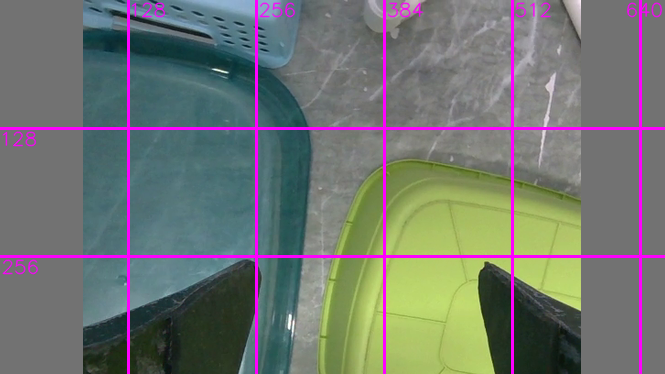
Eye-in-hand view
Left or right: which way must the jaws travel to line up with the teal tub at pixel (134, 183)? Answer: Left
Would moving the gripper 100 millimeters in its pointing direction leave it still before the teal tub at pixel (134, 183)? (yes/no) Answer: Yes
